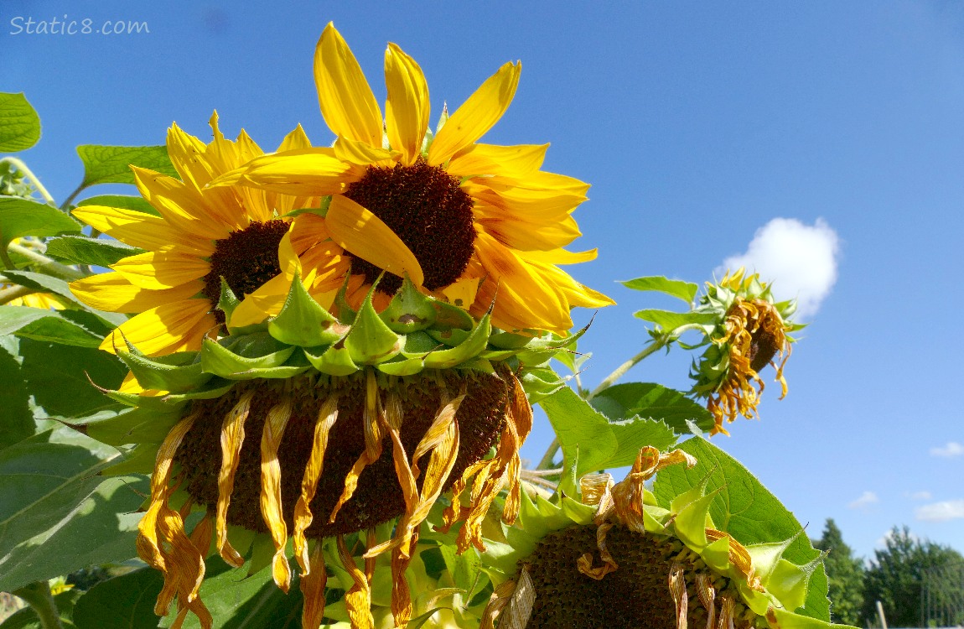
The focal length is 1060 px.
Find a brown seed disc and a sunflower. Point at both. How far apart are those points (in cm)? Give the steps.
Brown seed disc: at (339, 442), depth ≈ 47.5 cm
Sunflower: at (427, 203), depth ≈ 51.1 cm
Gap across the image ≈ 11.7 cm
Depth gap = 51.1 - 47.5 = 3.6 cm
Straight-line distance = sqrt(gap across the image^2 + depth gap^2) = sqrt(11.7^2 + 3.6^2) = 12.2 cm
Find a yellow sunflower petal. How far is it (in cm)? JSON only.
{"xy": [275, 489], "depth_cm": 45.9}
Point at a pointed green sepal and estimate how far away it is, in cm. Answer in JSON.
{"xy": [134, 427], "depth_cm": 48.6}
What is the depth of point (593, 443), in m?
0.61
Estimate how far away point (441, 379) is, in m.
0.47
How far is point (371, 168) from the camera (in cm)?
50.7
